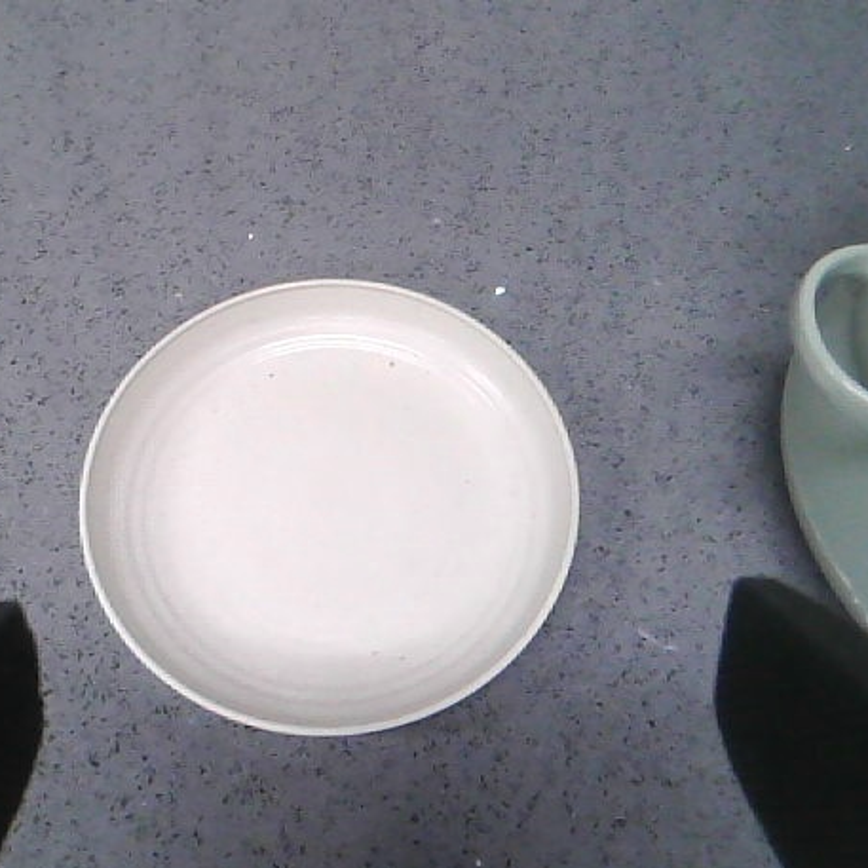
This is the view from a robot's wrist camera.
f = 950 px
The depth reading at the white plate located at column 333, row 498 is 388 mm.
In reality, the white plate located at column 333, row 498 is 191 mm wide.
